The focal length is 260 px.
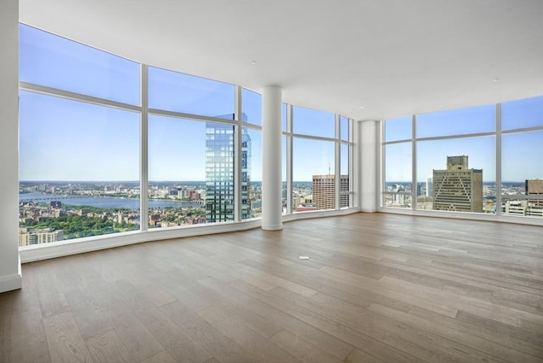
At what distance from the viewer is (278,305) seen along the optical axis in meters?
2.39

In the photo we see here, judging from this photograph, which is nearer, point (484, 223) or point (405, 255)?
point (405, 255)

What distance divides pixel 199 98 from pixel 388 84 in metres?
4.34

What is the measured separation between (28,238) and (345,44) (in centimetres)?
568

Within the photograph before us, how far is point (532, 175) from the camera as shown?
7108mm

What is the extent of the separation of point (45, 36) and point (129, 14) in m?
1.74

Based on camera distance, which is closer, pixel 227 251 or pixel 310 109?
pixel 227 251

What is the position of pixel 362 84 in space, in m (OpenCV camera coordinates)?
(2.13, -2.25, 6.04)

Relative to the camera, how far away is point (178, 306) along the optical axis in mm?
2372

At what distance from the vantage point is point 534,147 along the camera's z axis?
23.4ft

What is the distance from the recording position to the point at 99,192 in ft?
14.9

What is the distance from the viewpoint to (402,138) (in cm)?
953

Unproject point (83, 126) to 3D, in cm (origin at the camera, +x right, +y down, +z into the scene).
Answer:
(-318, -93, 437)

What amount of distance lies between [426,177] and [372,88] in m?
4.58

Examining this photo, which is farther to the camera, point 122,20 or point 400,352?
point 122,20

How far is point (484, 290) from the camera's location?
2725mm

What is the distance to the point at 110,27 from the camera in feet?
11.9

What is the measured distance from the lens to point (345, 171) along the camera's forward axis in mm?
9623

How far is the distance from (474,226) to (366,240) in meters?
3.71

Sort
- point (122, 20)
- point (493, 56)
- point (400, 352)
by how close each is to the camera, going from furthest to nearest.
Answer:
point (493, 56)
point (122, 20)
point (400, 352)

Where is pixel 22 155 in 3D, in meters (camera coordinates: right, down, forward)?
(-3.68, -0.38, 3.80)

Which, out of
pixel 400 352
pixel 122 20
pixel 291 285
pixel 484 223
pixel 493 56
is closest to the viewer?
pixel 400 352

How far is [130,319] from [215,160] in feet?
13.7
